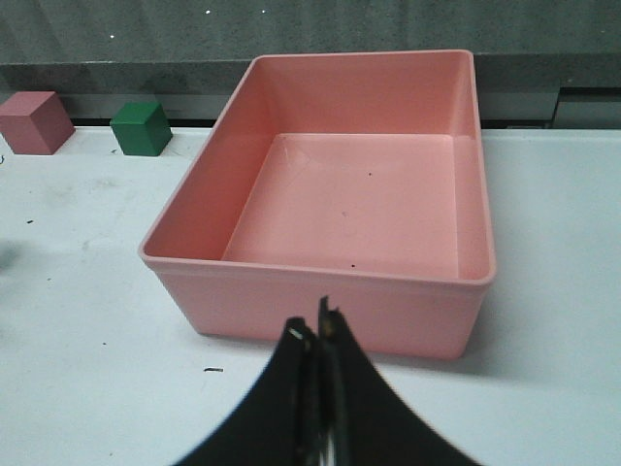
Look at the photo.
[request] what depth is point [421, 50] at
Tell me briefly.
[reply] Seen from the camera, point [421, 50] lies at a depth of 21.2 inches.
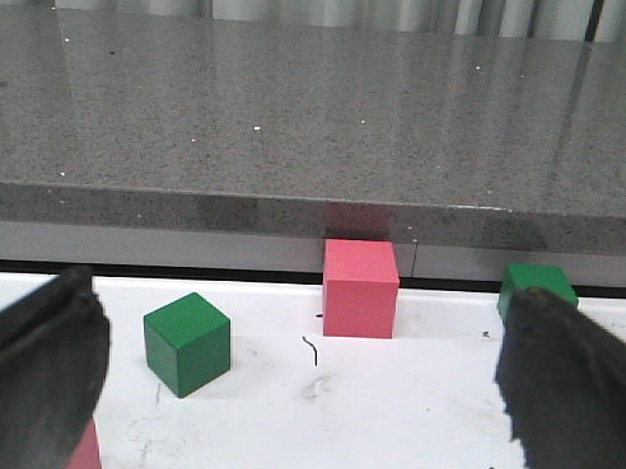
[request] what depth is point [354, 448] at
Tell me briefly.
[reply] Seen from the camera, point [354, 448] lies at a depth of 17.7 inches.
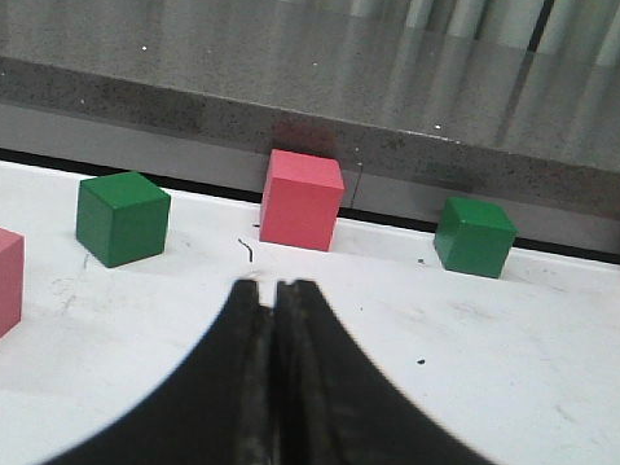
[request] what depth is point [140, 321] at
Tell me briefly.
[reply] Seen from the camera, point [140, 321] lies at a depth of 16.0 inches.
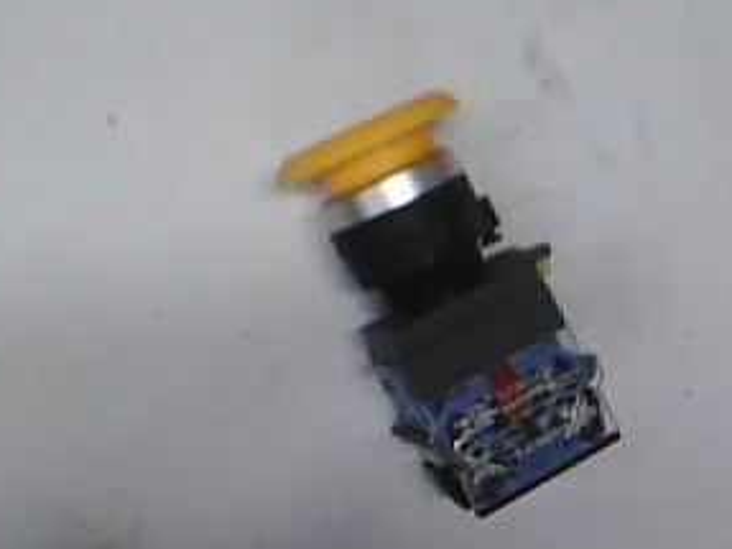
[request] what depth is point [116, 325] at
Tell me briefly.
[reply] Seen from the camera, point [116, 325] lies at a depth of 9.8 inches.
